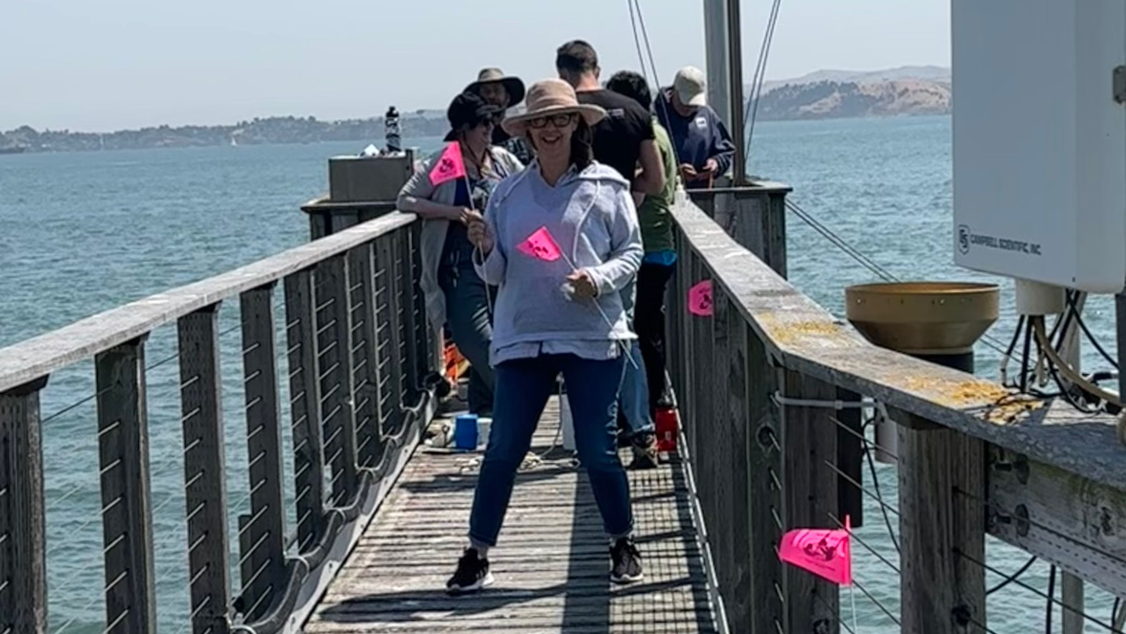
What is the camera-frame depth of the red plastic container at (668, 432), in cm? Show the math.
Edge pixels: (665, 406), (669, 452)
Physical size across the line of sight ≈ 19.4 cm
Size in pixels = √((669 − 665)² + (452 − 406)²) = 46 px
Focal length ≈ 1790 px
Depth = focal length × physical size ÷ size in pixels = 1790 × 19.4 ÷ 46 = 754.9 cm
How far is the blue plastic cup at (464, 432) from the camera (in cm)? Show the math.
Edge pixels: (466, 414), (466, 450)
Physical size across the line of sight ≈ 16.0 cm
Size in pixels = 450 − 414 = 36 px
Depth = focal length × physical size ÷ size in pixels = 1790 × 16.0 ÷ 36 = 795.6 cm
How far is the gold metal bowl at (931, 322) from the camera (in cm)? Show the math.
Edge pixels: (846, 317), (998, 317)
Physical size across the line of sight ≈ 28.3 cm
Size in pixels = 998 − 846 = 152 px
Depth = focal length × physical size ÷ size in pixels = 1790 × 28.3 ÷ 152 = 333.3 cm
